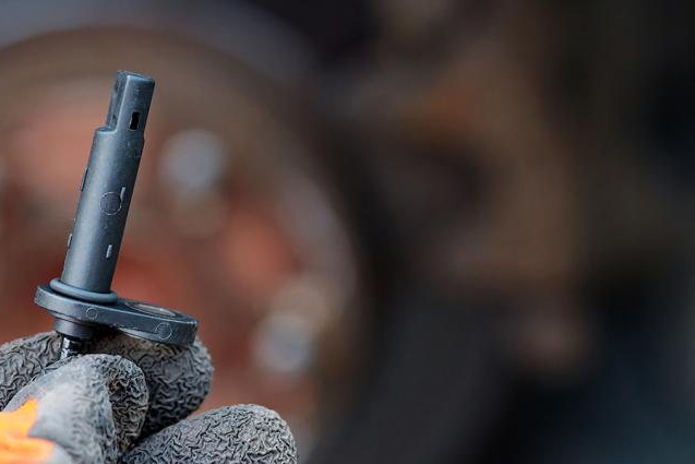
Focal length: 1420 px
Tell me if the black plastic sensor would slide into a 2 inches opening without touching the sides.
yes
Range to the black plastic sensor (inches)? A rough figure will do. Just the number.
14
